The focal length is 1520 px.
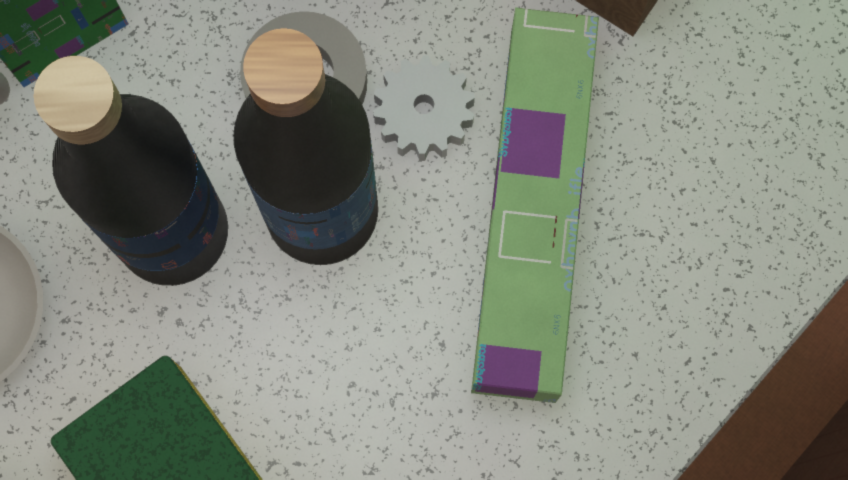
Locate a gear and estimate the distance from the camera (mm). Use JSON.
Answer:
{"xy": [431, 92], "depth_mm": 801}

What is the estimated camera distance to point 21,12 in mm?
740

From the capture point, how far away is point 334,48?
0.801 meters

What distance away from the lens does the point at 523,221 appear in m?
0.762

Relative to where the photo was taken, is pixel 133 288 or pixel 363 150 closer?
pixel 363 150

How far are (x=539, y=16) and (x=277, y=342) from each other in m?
0.216

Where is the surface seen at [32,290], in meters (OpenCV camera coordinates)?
(-0.200, 0.026, 0.776)

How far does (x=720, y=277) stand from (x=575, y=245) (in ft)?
0.290

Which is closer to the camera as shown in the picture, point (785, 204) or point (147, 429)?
point (147, 429)

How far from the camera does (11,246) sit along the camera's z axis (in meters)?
0.780

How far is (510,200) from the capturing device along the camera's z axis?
30.08 inches

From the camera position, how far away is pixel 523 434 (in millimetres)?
777

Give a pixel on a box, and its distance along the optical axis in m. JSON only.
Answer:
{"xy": [536, 207], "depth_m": 0.763}

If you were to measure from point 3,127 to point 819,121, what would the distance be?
1.428ft

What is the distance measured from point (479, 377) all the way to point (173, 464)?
0.154 m

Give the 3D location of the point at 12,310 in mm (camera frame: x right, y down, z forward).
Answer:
(-212, 36, 785)

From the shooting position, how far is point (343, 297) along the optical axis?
31.17 inches

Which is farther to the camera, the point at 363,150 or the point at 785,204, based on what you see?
the point at 785,204

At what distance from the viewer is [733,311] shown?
79.1 centimetres
